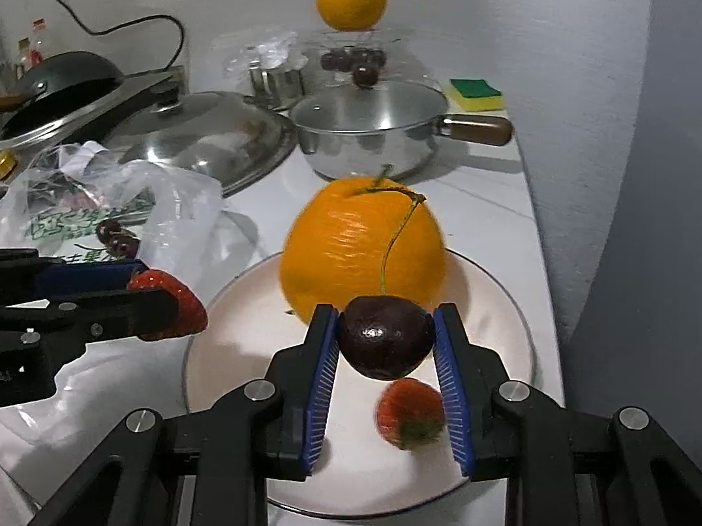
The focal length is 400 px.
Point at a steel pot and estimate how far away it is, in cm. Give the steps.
Pixel: (402, 111)
Edges: (299, 138), (504, 118)
Size in the image = sqrt((504 - 299)^2 + (138 - 118)^2) = 206 px
Actual size: about 20.5 cm
Depth = focal length * actual size / size in the image = 400 * 20.5 / 206 = 39.8 cm
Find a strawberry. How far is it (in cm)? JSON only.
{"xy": [410, 414], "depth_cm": 16.1}
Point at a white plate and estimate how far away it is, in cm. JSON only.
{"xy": [363, 476], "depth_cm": 15.8}
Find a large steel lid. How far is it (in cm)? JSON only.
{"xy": [214, 134], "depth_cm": 43.1}
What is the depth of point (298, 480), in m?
0.065
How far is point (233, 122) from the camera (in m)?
0.452
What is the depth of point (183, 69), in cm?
72.0
